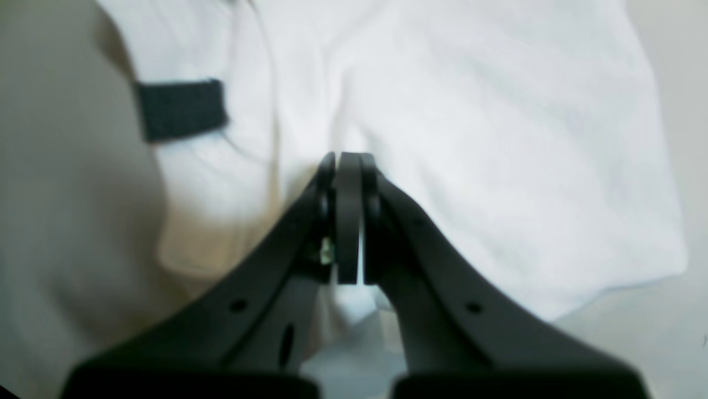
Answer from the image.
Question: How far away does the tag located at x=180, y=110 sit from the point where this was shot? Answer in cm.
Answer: 15.9

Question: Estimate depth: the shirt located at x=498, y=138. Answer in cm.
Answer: 16.1

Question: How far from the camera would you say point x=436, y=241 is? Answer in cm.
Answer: 7.6

